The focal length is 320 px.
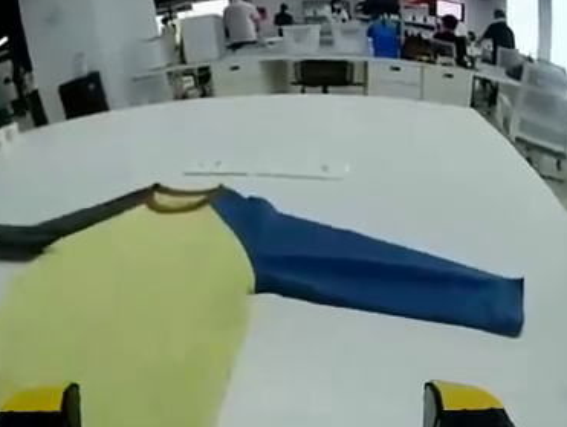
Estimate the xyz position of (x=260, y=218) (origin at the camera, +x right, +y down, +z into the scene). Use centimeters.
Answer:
(-3.0, 0.6, 42.7)

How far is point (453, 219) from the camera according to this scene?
0.42 metres

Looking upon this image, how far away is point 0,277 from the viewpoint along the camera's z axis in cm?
35.8

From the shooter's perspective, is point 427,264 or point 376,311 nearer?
point 376,311

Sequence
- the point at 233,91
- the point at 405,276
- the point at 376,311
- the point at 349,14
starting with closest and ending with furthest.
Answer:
the point at 376,311
the point at 405,276
the point at 233,91
the point at 349,14

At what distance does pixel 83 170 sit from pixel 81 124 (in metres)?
0.62

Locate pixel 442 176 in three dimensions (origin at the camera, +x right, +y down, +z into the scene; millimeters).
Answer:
(282, -70, 524)

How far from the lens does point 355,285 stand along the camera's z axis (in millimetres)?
325

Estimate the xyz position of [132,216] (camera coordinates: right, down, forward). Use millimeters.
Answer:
(-232, 1, 461)

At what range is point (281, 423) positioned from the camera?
0.21 m

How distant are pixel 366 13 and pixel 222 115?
5.62 metres

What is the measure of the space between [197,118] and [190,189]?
0.44 metres

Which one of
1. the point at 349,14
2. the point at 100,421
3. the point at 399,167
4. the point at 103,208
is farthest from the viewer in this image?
the point at 349,14

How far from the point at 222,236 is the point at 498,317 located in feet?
1.11

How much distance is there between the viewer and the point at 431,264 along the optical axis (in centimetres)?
34.2

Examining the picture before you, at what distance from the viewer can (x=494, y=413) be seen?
7.3 centimetres

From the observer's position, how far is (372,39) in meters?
2.10

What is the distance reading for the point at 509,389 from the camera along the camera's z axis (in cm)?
20.3

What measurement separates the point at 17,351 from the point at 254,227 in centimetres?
33.6

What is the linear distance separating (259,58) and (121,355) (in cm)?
234.6

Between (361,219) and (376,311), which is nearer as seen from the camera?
(376,311)

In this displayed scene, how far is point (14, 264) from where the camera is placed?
0.38 m

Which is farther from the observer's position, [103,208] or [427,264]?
[103,208]
